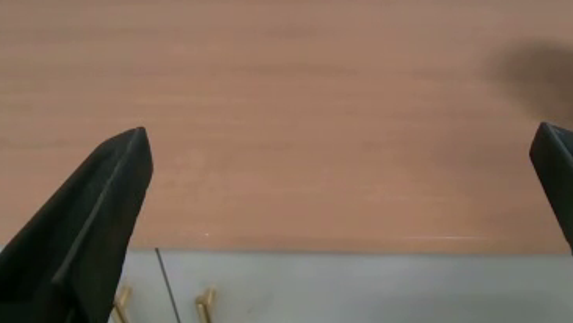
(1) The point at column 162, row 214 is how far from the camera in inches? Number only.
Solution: 16.8
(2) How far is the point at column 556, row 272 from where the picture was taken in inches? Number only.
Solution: 15.7
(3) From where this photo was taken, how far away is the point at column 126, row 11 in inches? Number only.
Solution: 29.3
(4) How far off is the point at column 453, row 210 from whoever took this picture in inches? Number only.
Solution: 16.3
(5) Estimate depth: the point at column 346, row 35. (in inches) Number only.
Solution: 25.9
